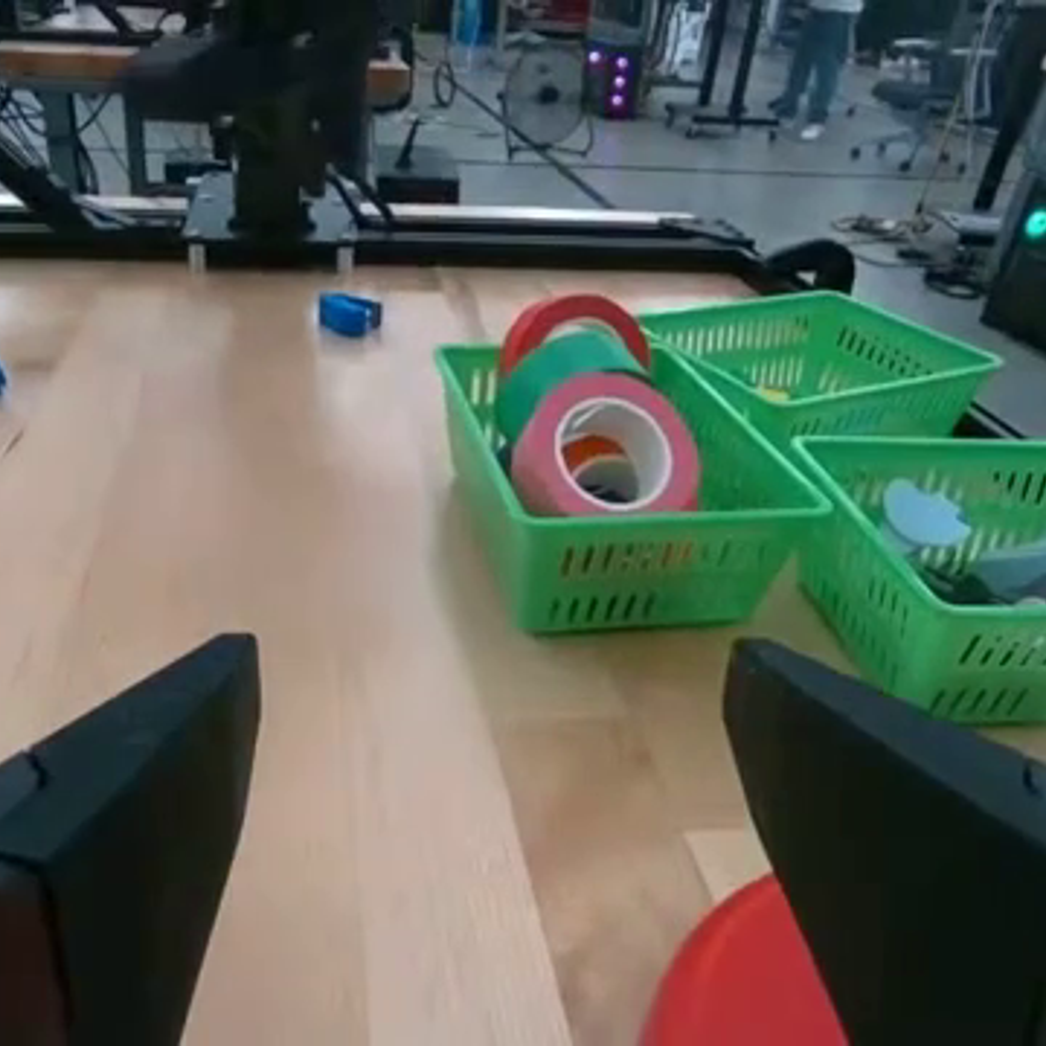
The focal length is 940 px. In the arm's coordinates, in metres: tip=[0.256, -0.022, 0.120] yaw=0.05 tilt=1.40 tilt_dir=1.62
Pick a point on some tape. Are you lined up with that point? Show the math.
Tape: pixel (602, 405)
Where the gripper would land if it went straight down: below the picture
Error right in the picture ≈ 0.057 m
Error up in the picture ≈ 0.229 m
Picture right, in the arm's axes = (cos(yaw), sin(yaw)) = (cos(0.05), sin(0.05)) = (0.999, 0.050)
Picture up, in the arm's axes = (-sin(yaw), cos(yaw)) = (-0.050, 0.999)
Move = error right × picture right + error up × picture up = 0.057 × (0.999, 0.050) + 0.229 × (-0.050, 0.999) = (0.045, 0.232) m
Target = tip + move = (0.256, -0.022) + (0.045, 0.232) = (0.301, 0.210) m
Distance to move = √(0.045² + 0.232²) = 0.236 m
Lined up (within 0.02 m)? 0.236 ≥ 0.02, so no
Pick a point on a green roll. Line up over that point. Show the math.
Green roll: pixel (576, 353)
Where the gripper would land if it went straight down: below the picture
Error right in the picture ≈ 0.051 m
Error up in the picture ≈ 0.264 m
Picture right, in the arm's axes = (cos(yaw), sin(yaw)) = (cos(0.05), sin(0.05)) = (0.999, 0.050)
Picture up, in the arm's axes = (-sin(yaw), cos(yaw)) = (-0.050, 0.999)
Move = error right × picture right + error up × picture up = 0.051 × (0.999, 0.050) + 0.264 × (-0.050, 0.999) = (0.038, 0.266) m
Target = tip + move = (0.256, -0.022) + (0.038, 0.266) = (0.294, 0.244) m
Distance to move = √(0.038² + 0.266²) = 0.269 m
Already lined up (within 0.02 m)? 0.269 ≥ 0.02, so no
